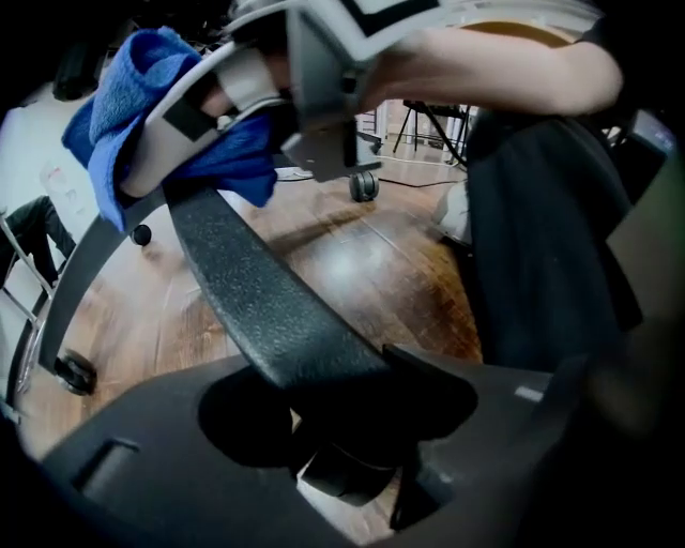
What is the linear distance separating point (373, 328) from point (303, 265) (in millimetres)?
113

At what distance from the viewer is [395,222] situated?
0.28 meters

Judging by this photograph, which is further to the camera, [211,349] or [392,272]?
[392,272]

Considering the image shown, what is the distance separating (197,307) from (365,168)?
23.6cm

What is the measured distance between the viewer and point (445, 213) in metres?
0.17

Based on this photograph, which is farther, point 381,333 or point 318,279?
point 318,279

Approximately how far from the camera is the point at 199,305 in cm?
15.5

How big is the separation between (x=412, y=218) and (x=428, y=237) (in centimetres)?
6.0

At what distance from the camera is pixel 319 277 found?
0.19 metres

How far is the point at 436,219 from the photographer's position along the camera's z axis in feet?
0.62

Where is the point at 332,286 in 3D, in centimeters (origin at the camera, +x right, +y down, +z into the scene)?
(-1.3, 1.8, 17.8)

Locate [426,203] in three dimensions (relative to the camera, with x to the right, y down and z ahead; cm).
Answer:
(19.5, -15.7, 34.3)

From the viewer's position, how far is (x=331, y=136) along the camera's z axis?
84 millimetres

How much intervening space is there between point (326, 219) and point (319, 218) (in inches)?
0.59

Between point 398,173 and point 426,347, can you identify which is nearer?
point 426,347

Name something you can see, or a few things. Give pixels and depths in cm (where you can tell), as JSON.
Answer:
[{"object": "caster", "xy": [364, 187], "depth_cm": 30.7}, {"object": "cloth", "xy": [119, 119]}]

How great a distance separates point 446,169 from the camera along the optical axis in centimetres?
67.8

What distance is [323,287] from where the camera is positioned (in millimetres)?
177
